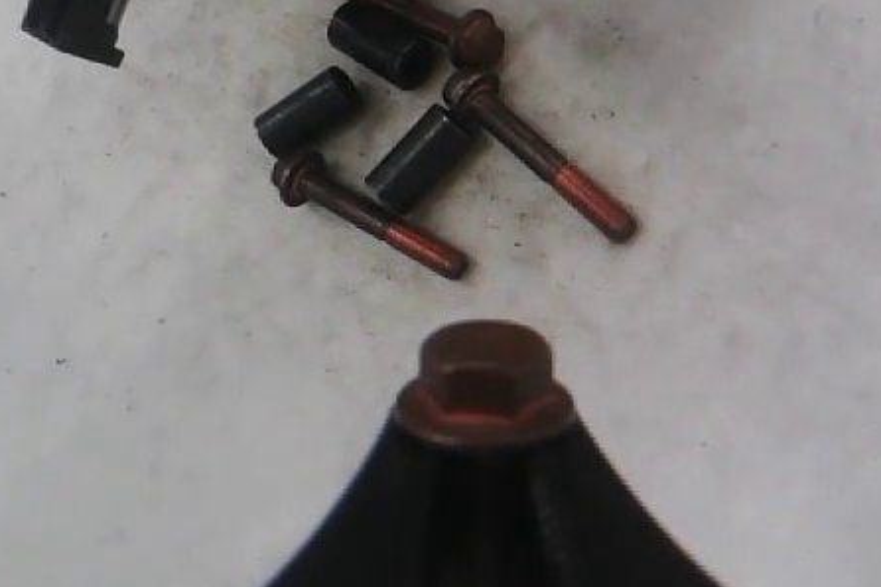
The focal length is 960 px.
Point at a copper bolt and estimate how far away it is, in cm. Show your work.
Pixel: (472, 91)
Endpoints: (453, 76), (638, 227)
Span in pixels = √((638 - 453)² + (227 - 76)²) = 239 px
Actual span ≈ 7.4 cm
Depth = focal length · actual span / span in pixels = 960 · 7.4 / 239 = 29.7 cm
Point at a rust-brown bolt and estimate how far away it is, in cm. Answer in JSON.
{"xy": [306, 180], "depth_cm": 31.8}
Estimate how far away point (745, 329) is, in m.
0.263
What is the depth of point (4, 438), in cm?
36.2
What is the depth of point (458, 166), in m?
0.309
